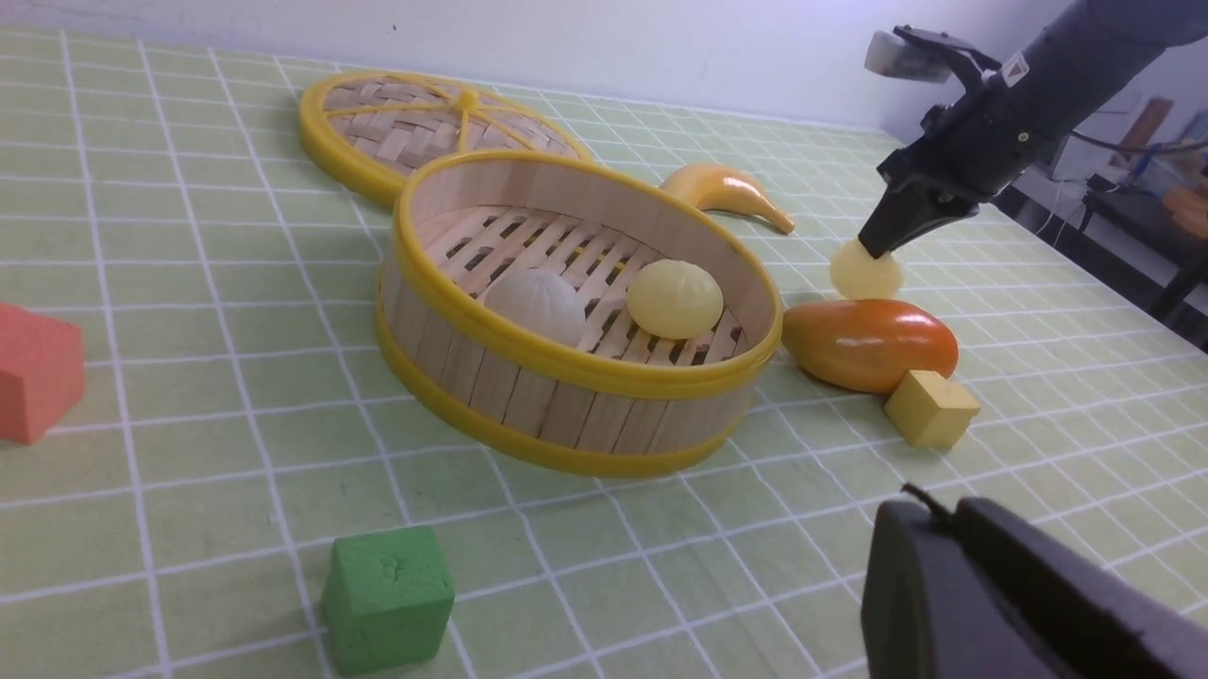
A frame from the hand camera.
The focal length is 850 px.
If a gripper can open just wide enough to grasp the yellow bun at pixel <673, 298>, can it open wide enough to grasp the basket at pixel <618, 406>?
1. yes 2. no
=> 2
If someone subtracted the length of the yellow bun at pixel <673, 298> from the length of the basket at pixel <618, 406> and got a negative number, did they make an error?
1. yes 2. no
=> 1
